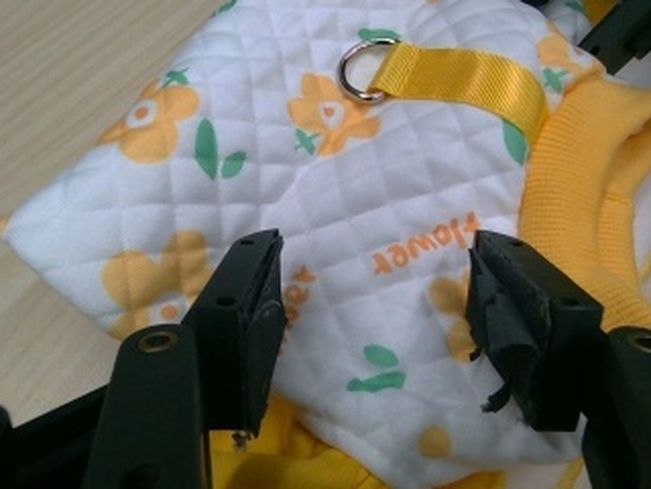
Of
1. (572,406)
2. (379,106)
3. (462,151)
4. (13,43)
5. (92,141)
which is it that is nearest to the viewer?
(572,406)

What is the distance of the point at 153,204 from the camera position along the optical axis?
10.9 cm

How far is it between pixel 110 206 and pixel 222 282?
46mm

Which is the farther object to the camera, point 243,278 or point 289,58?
point 289,58

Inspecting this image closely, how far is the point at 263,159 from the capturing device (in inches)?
4.43

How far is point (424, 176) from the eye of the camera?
10.2 cm

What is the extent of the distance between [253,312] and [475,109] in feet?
0.28

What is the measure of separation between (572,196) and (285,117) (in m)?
0.08

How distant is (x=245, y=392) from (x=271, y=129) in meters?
0.08

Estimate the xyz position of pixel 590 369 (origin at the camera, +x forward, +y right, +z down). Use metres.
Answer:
(0.068, 0.042, 0.020)

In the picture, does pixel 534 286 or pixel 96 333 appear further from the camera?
pixel 96 333

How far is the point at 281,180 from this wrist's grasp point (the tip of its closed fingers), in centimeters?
3.5

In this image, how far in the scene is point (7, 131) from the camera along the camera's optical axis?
165mm

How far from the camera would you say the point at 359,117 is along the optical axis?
0.440 feet

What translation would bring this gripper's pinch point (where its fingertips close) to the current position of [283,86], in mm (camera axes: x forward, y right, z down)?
(20, -26, -55)

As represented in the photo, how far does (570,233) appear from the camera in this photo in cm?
9.7

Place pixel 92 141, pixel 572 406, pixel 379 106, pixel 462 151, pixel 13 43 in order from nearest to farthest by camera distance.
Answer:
pixel 572 406 < pixel 462 151 < pixel 379 106 < pixel 92 141 < pixel 13 43

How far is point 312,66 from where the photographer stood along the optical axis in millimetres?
136

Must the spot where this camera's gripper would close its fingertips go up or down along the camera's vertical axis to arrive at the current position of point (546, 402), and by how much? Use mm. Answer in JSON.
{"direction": "down", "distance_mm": 18}

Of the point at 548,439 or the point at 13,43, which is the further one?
the point at 13,43

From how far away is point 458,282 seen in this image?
9.7 cm

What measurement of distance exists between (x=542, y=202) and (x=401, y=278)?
37mm

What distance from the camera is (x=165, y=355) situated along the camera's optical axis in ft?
0.21

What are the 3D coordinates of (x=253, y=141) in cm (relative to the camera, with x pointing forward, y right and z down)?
(12.2, -2.0, -2.8)

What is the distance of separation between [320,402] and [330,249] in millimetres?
34

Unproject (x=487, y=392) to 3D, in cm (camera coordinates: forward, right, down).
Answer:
(8.7, 3.2, 2.9)

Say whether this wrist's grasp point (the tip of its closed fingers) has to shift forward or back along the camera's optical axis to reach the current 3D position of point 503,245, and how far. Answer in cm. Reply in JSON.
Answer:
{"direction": "back", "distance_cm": 2.6}
